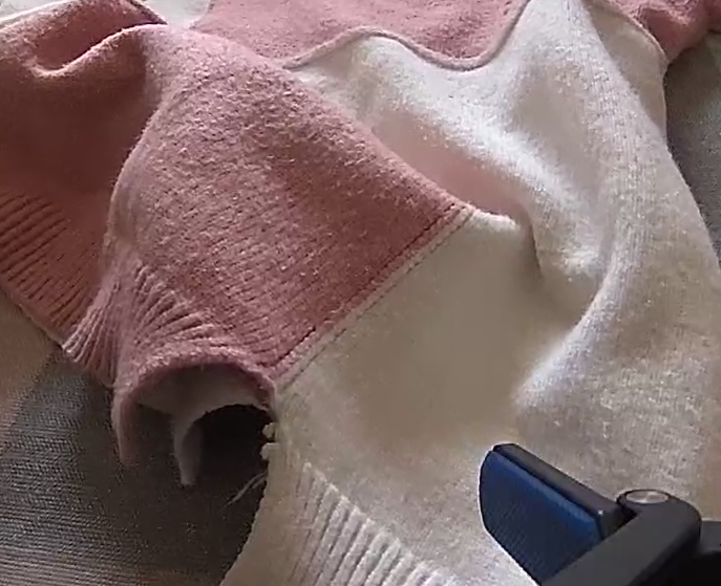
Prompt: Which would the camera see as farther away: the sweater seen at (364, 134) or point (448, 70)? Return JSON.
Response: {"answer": "point (448, 70)"}

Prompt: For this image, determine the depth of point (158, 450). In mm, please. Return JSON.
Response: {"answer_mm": 211}

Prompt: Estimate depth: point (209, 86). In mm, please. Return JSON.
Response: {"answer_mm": 228}

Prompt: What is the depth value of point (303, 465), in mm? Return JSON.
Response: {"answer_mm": 180}

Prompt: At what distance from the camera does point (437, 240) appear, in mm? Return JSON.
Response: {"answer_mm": 214}

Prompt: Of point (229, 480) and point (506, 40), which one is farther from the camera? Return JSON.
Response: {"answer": "point (506, 40)"}

